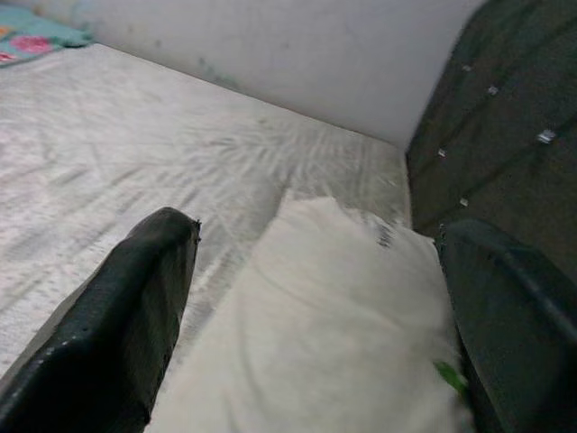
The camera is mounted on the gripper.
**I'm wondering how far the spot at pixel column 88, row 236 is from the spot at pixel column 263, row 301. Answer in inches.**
14.2 inches

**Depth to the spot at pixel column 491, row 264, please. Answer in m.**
0.077 metres

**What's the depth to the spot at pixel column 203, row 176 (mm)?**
835 millimetres

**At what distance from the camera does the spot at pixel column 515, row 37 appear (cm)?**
68.1 centimetres

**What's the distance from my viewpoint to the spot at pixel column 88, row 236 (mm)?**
602 millimetres

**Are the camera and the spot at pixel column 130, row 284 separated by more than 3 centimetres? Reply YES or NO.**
YES

